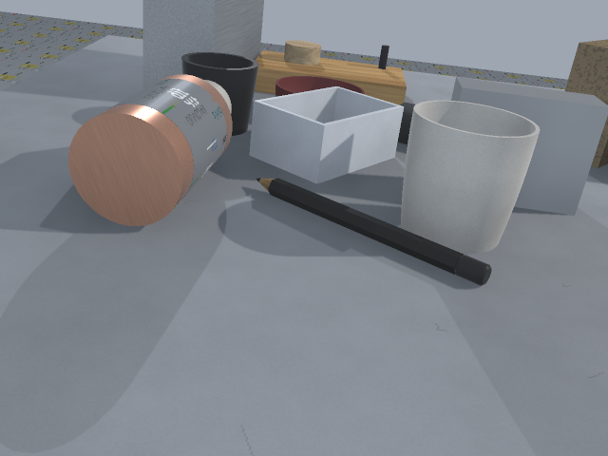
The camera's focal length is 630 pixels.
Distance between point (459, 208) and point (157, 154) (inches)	5 in
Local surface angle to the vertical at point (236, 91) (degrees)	5°
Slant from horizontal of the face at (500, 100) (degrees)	90°
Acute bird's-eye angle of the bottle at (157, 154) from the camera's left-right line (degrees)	81°
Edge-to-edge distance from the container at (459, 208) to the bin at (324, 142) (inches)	2 in
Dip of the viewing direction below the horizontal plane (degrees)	26°
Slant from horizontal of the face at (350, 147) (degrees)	90°
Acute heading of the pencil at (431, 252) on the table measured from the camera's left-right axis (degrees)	39°
